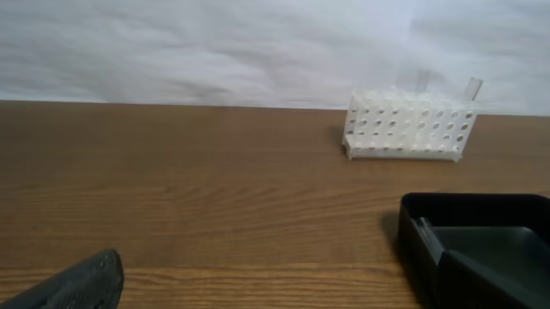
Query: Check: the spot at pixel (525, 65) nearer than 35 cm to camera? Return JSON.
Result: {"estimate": false}
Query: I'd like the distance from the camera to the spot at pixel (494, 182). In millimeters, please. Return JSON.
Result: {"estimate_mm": 456}
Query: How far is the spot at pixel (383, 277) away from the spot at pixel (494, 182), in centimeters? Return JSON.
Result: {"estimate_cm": 27.4}
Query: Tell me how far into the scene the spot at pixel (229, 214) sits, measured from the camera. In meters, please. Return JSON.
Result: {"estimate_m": 0.366}
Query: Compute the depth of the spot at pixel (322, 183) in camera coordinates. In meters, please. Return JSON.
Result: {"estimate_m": 0.428}
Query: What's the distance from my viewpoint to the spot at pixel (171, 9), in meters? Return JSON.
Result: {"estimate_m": 0.538}
